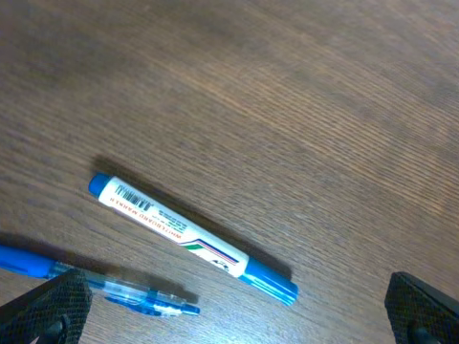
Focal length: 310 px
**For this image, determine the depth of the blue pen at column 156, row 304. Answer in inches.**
About 7.2 inches from the camera.

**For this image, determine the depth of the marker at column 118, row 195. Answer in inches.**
About 6.8 inches from the camera.

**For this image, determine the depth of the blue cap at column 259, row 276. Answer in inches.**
About 7.4 inches from the camera.

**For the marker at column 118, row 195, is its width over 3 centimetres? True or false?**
False.

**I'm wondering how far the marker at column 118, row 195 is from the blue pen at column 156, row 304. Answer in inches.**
Roughly 2.7 inches in a straight line.

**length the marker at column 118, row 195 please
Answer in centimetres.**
Around 14.0 centimetres, longest side.

